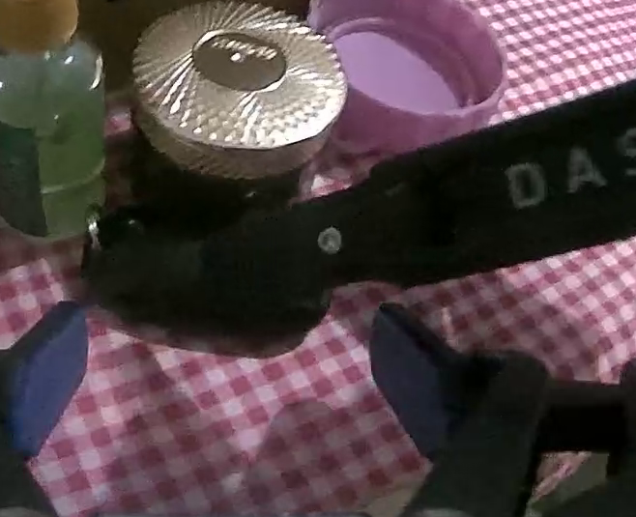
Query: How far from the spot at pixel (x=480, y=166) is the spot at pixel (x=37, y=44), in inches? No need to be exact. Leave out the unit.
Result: 4
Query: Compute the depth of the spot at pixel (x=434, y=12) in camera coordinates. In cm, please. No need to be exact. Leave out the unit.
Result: 26
